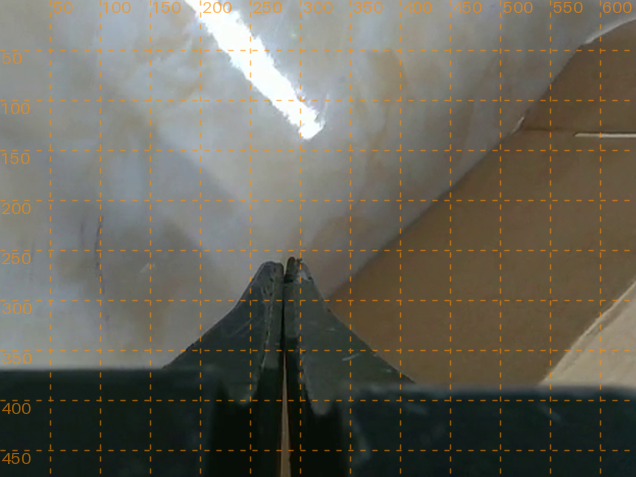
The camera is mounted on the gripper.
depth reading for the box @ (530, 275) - 0.159 m
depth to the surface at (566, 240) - 0.161 m
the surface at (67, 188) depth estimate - 0.148 m
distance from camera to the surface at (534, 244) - 0.168 m
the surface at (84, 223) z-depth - 0.153 m
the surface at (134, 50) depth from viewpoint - 0.146 m
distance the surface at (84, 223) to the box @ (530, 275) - 0.126 m
